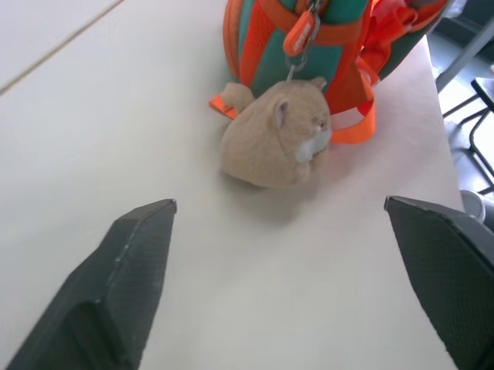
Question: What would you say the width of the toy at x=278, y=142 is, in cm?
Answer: 6.9 centimeters

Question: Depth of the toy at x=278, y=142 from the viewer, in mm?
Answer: 180 millimeters

